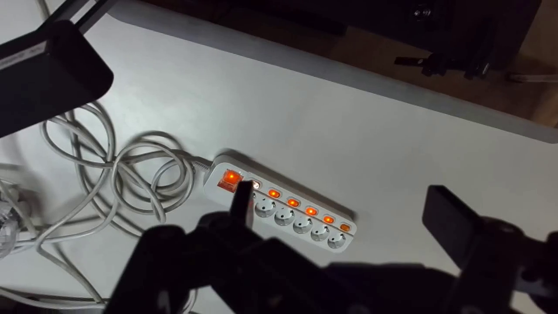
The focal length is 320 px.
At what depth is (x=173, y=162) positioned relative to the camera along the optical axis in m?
0.540

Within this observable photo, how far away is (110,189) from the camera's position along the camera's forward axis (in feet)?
1.765

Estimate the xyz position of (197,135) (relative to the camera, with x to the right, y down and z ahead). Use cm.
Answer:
(-13.9, -3.9, 53.8)

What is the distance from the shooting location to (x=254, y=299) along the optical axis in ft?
0.323

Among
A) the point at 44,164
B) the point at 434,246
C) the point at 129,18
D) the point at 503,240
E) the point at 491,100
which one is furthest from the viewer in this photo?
the point at 491,100

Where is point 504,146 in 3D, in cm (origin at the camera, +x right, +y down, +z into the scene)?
(47.6, -2.6, 68.0)

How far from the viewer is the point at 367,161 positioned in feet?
2.057

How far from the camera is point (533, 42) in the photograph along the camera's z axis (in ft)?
4.789

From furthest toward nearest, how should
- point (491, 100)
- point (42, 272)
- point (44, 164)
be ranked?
1. point (491, 100)
2. point (42, 272)
3. point (44, 164)

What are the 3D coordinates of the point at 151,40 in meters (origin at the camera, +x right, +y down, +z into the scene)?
(-0.189, -0.173, 0.469)

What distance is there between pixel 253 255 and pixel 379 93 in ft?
1.777

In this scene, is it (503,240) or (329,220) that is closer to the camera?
(503,240)

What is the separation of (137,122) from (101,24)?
5.78 inches

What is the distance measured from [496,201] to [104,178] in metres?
0.817

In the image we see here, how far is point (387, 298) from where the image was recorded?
8.4cm

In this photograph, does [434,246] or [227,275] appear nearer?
[227,275]

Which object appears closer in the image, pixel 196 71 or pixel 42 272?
pixel 196 71

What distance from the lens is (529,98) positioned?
1604 millimetres

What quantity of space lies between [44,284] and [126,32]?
0.475 meters

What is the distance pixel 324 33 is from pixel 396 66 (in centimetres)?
37.2

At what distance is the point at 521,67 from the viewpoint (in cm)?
149.8

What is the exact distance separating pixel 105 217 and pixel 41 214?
10.3 centimetres

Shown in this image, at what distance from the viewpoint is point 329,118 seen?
0.575 metres
